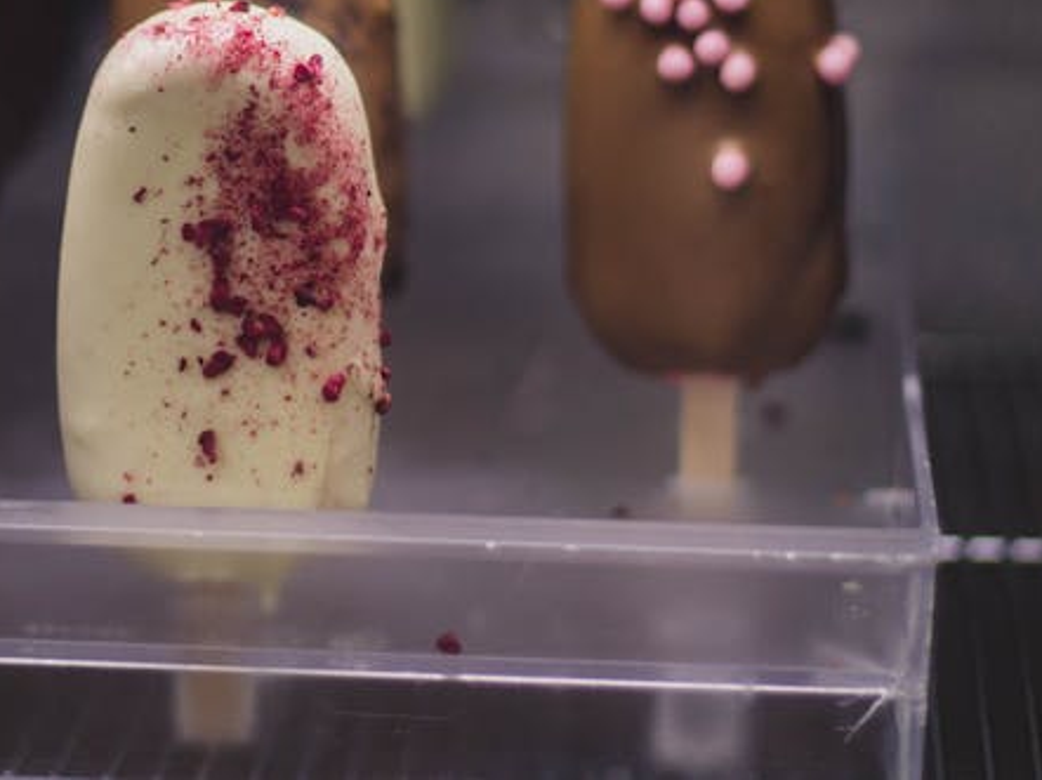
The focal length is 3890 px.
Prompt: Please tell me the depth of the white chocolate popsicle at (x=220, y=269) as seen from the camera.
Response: 58.4 cm

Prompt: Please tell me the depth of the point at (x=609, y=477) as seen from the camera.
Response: 66.6 cm

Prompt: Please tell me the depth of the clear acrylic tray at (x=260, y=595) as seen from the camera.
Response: 59.8 cm

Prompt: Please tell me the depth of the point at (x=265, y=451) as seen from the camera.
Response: 59.0 cm

